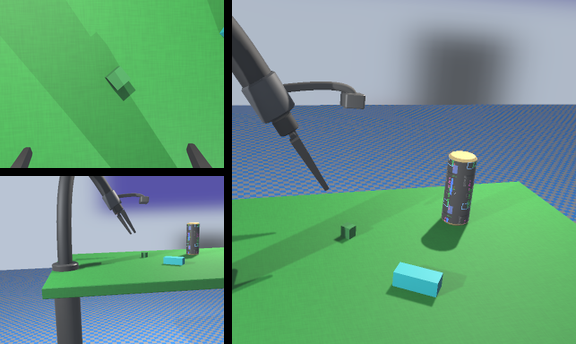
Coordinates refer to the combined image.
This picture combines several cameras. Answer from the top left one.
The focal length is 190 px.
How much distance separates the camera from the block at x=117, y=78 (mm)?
201 mm
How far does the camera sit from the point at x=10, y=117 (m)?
0.21 m
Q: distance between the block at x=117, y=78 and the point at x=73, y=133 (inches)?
3 in
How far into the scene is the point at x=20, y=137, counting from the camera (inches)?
8 in
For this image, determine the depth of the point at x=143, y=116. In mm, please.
229 mm
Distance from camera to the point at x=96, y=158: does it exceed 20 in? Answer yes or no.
no
